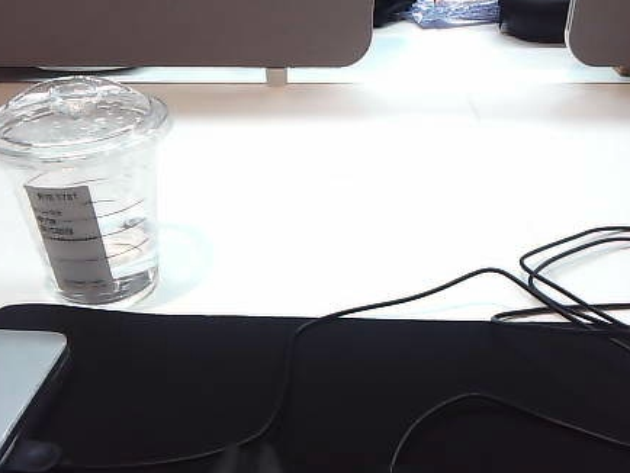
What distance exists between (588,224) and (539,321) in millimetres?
133

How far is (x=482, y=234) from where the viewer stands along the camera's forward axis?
0.441 metres

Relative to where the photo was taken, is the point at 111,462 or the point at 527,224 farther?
the point at 527,224

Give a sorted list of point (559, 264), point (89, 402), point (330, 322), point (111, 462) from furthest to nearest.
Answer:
point (559, 264), point (330, 322), point (89, 402), point (111, 462)

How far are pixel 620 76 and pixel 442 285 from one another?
471mm

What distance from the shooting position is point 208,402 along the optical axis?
30.2cm

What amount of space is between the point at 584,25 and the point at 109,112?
513 mm

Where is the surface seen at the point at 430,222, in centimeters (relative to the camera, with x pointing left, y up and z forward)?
(-8.0, 1.0, 45.5)

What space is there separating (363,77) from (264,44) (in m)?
0.119

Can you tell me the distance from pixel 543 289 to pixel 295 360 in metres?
0.157

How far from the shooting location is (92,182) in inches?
12.71

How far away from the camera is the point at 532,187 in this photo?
499mm

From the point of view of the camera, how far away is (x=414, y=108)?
650mm

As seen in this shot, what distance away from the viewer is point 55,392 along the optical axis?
30.2 centimetres

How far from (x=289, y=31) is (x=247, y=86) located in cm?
7.7

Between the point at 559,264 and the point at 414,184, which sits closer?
the point at 559,264

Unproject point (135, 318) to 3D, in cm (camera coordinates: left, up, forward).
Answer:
(9.6, -4.4, 35.4)

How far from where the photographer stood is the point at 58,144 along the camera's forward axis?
0.316m

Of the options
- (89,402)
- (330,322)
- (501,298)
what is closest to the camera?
(89,402)

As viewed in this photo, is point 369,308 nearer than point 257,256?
Yes

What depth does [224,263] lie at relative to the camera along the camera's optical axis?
16.35 inches

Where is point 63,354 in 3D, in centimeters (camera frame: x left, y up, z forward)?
(11.6, -5.5, 30.8)

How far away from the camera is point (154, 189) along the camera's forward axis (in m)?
0.362
